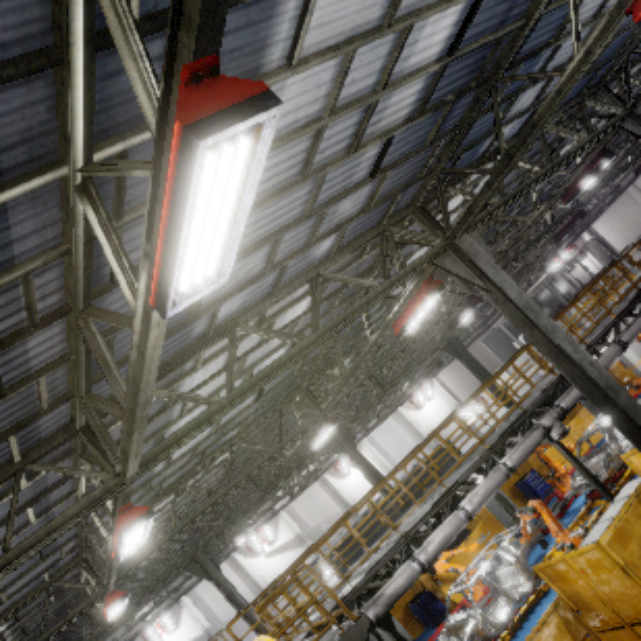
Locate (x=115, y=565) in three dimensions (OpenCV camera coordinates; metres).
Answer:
(-4.10, 4.90, 12.50)

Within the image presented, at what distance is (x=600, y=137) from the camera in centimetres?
1657

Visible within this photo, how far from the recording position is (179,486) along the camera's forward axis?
16.5m

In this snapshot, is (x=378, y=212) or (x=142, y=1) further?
(x=378, y=212)

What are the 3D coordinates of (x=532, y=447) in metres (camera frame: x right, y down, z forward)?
(5.96, 3.68, 18.65)

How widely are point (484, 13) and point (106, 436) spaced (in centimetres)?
723

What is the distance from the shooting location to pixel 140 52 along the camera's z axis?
3.98 m

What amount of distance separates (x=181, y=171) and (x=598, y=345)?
70.2ft

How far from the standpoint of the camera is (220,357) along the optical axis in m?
11.7

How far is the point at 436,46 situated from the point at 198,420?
18.9 ft

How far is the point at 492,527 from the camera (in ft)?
85.3

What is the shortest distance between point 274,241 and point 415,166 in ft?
11.7

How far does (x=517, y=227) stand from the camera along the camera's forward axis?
90.1 ft

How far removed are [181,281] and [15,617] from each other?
13983 mm

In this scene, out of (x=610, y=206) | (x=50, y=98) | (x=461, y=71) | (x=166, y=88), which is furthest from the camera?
(x=610, y=206)

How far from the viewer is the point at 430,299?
13.7 metres

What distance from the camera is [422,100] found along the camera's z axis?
9.78m

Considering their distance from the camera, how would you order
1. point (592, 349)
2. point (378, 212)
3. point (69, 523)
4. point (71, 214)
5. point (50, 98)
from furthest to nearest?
point (592, 349), point (378, 212), point (69, 523), point (71, 214), point (50, 98)

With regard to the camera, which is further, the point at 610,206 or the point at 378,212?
the point at 610,206

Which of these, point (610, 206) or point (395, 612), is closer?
point (395, 612)

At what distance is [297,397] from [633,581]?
10487 mm

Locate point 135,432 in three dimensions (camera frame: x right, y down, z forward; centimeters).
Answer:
(-207, 128, 724)

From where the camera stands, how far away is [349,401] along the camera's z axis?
31.6m
